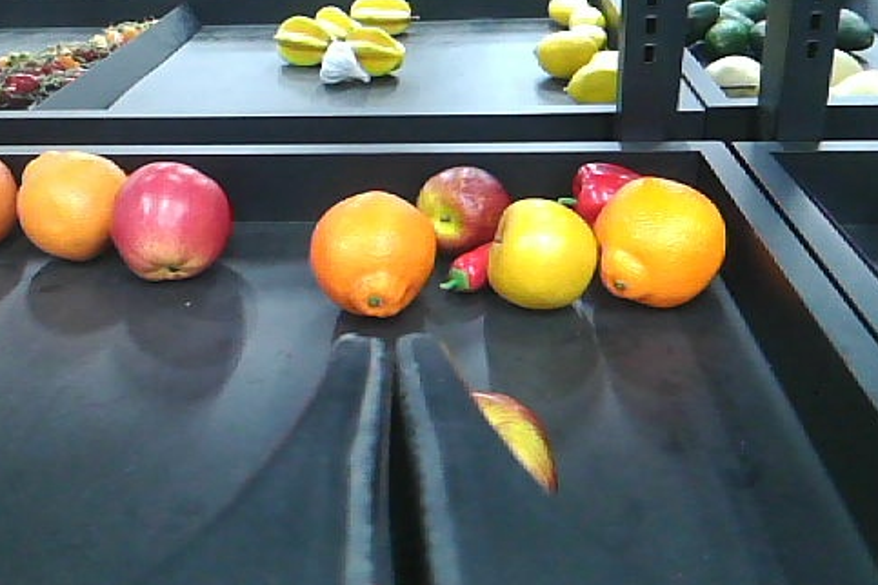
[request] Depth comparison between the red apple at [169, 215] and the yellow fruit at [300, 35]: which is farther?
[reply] That would be the yellow fruit.
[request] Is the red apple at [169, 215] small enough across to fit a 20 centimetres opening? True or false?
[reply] True.
